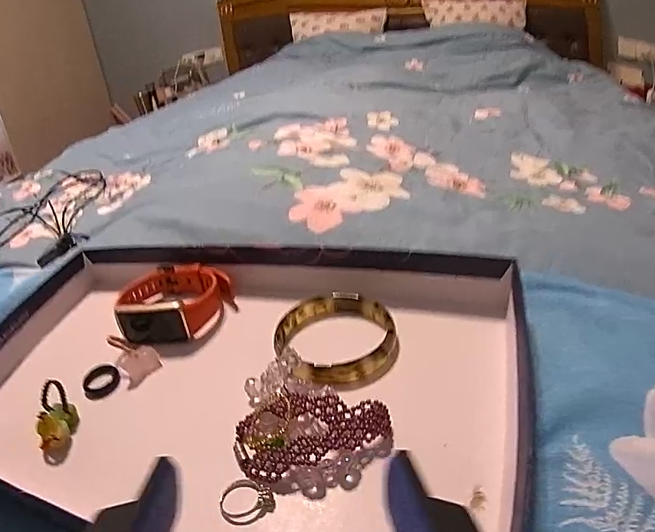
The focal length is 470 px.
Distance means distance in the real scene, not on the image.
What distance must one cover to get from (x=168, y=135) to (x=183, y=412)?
3.432 feet

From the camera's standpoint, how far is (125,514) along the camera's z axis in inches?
3.06

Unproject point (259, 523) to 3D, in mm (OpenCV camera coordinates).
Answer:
(-24, 95, 155)

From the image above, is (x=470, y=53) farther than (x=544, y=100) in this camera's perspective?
Yes

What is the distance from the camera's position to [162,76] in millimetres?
2456

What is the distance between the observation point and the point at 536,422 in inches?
7.10

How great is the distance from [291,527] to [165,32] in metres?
2.773

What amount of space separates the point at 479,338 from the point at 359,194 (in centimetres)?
33.2

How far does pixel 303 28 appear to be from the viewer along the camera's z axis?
6.414 ft

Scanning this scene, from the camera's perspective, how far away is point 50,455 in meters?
0.190

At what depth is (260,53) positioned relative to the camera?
7.114ft

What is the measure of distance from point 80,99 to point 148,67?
0.446 metres

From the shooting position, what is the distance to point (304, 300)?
257mm

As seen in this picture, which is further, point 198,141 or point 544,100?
point 544,100

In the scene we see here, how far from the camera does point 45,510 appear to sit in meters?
0.140

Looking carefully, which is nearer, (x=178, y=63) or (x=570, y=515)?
(x=570, y=515)

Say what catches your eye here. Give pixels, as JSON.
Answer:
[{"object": "silver ring", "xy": [247, 502]}]

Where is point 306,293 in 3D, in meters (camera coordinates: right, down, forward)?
(-0.013, 0.016, 0.276)
